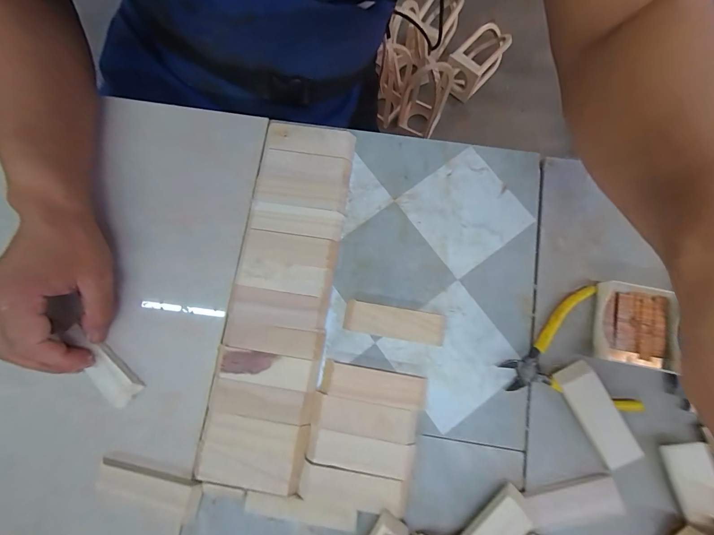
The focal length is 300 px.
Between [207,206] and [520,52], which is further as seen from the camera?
[520,52]

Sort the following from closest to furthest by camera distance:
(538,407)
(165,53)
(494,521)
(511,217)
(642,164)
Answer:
(642,164)
(494,521)
(538,407)
(511,217)
(165,53)

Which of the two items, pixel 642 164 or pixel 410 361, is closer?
pixel 642 164

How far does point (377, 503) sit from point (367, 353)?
5.05 inches

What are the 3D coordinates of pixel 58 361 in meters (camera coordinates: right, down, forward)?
(-0.257, 0.081, 0.258)

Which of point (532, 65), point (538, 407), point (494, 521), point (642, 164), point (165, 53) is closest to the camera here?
point (642, 164)

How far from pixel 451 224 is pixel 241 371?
25.4cm

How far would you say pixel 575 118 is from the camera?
258mm

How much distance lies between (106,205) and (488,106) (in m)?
1.213

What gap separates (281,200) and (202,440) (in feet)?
0.796

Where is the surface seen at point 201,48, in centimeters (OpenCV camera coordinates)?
(-17.5, -24.5, 33.6)

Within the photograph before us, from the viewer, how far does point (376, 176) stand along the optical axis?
325 mm

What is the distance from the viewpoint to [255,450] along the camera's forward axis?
0.276m

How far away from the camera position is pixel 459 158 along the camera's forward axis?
1.065 feet

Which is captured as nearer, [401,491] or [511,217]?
[401,491]

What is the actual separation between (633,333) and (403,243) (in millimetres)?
233

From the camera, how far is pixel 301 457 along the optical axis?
0.277 meters

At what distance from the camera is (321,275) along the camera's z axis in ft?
0.980

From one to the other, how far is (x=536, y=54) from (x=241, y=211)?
139.1 centimetres

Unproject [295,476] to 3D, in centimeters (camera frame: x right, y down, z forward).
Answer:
(-5.6, 19.1, 27.3)

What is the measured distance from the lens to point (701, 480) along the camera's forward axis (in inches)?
9.89

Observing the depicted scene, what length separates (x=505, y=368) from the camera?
0.289 metres

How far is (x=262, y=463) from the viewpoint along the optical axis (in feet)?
0.894
